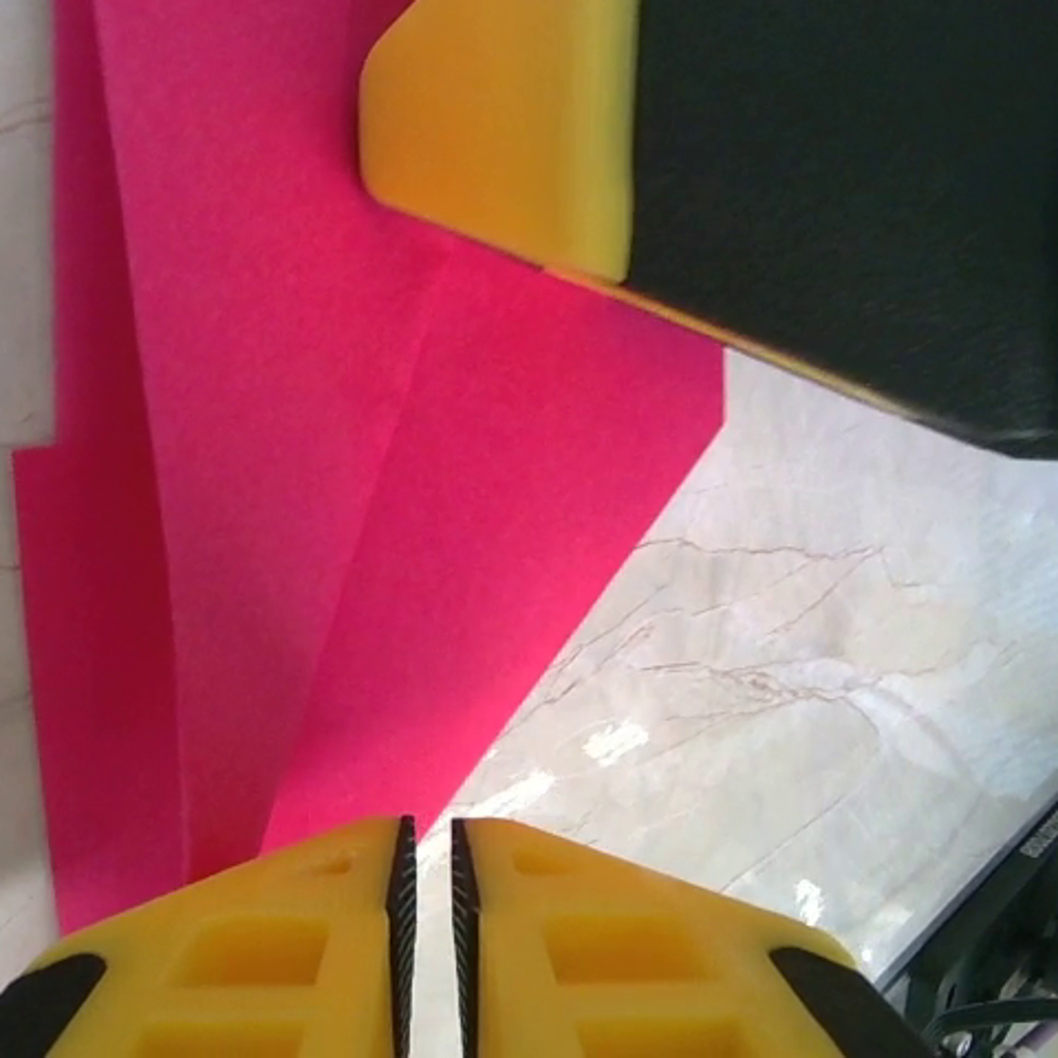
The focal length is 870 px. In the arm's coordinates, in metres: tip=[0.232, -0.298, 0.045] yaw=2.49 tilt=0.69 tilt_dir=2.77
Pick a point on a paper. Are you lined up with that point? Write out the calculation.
Paper: at (406, 441)
Spot straight below the gripper: (299, 752)
Gap right in the picture ≈ 0.017 m
Gap up in the picture ≈ 0.040 m
Picture right, in the arm's axes = (cos(yaw), sin(yaw)) = (cos(2.49), sin(2.49)) = (-0.795, 0.606)
Picture up, in the arm's axes = (-sin(yaw), cos(yaw)) = (-0.606, -0.795)
Move = gap right × picture right + gap up × picture up = 0.017 × (-0.795, 0.606) + 0.040 × (-0.606, -0.795) = (-0.038, -0.021) m
Goal = tip + move = (0.232, -0.298) + (-0.038, -0.021) = (0.194, -0.319) m
Distance to move = √((-0.038)² + (-0.021)²) = 0.043 m
Lined up (within 0.02 m)? 0.043 ≥ 0.02, so no
